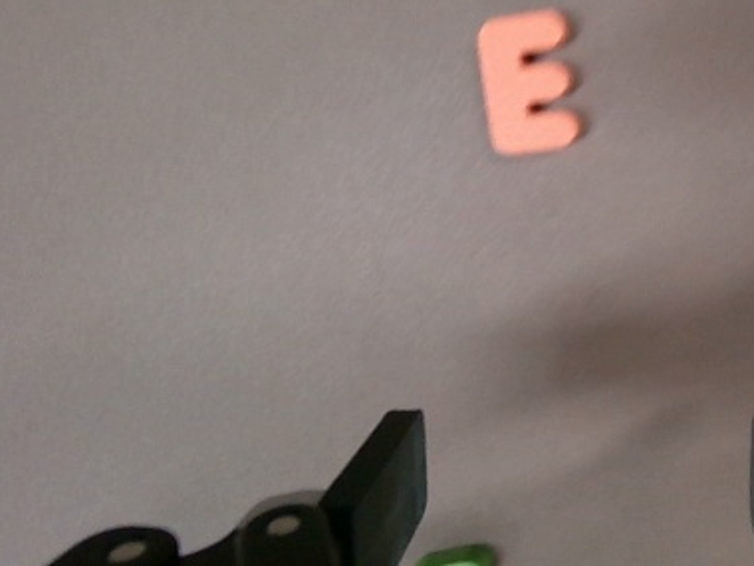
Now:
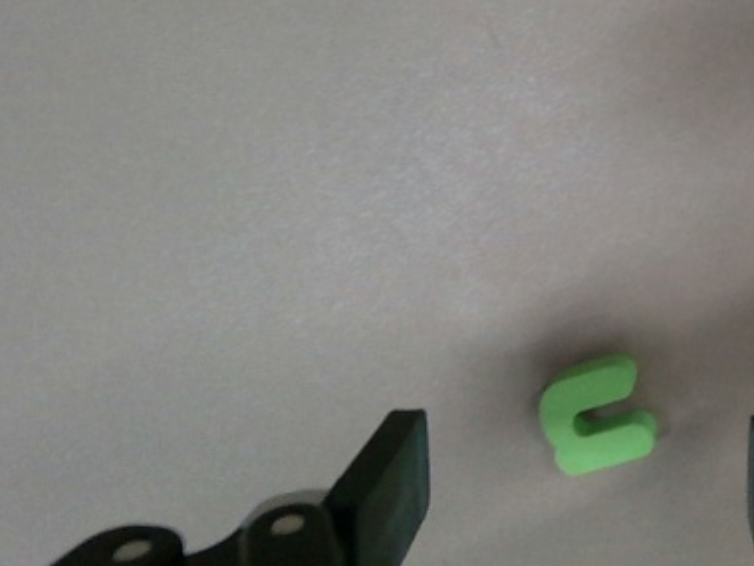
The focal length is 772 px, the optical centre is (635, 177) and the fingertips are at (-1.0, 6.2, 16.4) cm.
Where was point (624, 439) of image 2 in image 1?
out of view
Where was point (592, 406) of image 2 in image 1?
out of view
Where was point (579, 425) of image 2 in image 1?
out of view
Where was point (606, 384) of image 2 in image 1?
out of view
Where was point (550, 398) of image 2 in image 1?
out of view
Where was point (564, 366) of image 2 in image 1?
[427, 553]
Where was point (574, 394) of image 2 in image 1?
out of view
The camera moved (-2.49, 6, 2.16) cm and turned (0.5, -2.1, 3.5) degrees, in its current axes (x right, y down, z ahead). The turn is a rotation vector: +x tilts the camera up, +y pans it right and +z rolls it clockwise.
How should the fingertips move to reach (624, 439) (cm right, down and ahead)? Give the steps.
Same point in image 1: out of view, so can't triangulate
Depth by eye: about 17.7 cm
Right of the camera = (x - centre x) * depth / focal length = (624 - 635) * 17.7 / 772 = -0.3 cm
Down from the camera = (y - centre y) * depth / focal length = (439 - 177) * 17.7 / 772 = 6.0 cm
From the fingertips = (right, down, depth) - fingertips = (-0.3, 6.0, 17.7) - (-1.0, 6.2, 16.4) = (0.7, -0.2, 1.3) cm
Between the fingers? maybe
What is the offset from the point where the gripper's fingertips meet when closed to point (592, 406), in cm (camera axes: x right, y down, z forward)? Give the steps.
Same point in image 1: out of view, so can't triangulate
Depth by eye: about 17.7 cm
Right of the camera = (x - centre x) * depth / focal length = (592 - 635) * 17.7 / 772 = -1.0 cm
Down from the camera = (y - centre y) * depth / focal length = (406 - 177) * 17.7 / 772 = 5.3 cm
From the fingertips = (right, down, depth) - fingertips = (-1.0, 5.3, 17.7) - (-1.0, 6.2, 16.4) = (0.0, -0.9, 1.3) cm
Between the fingers? maybe
